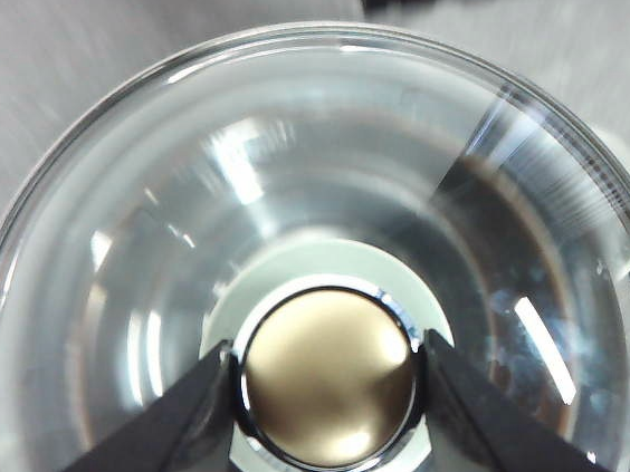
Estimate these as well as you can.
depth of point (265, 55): 180 mm
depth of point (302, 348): 95 mm
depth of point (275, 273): 182 mm
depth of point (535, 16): 356 mm
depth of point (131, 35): 362 mm
